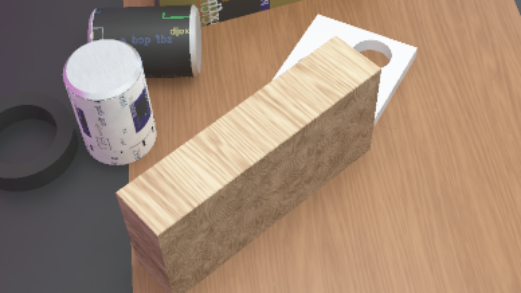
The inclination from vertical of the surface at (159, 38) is 52 degrees.
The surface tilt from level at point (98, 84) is 0 degrees.
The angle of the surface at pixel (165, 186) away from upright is 90 degrees.
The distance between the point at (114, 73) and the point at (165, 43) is 10 cm.
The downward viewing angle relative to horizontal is 53 degrees.
